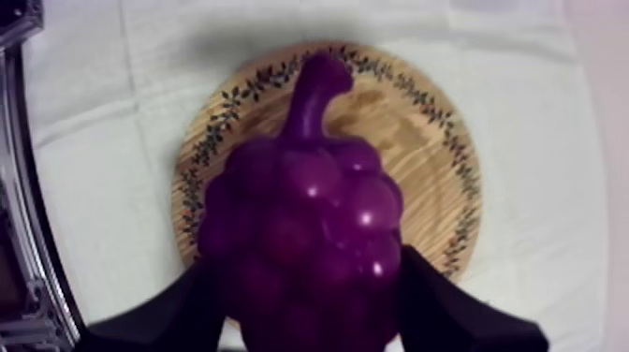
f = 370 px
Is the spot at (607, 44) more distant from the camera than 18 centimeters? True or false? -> true
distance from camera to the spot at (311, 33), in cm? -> It's roughly 32.3 centimeters from the lens.
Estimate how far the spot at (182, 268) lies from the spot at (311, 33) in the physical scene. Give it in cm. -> That's roughly 25.2 centimeters.
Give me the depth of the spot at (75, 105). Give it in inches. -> About 11.3 inches.
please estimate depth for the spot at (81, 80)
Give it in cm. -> It's roughly 28.7 centimeters from the lens.
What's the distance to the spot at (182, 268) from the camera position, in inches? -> Close to 12.4 inches.
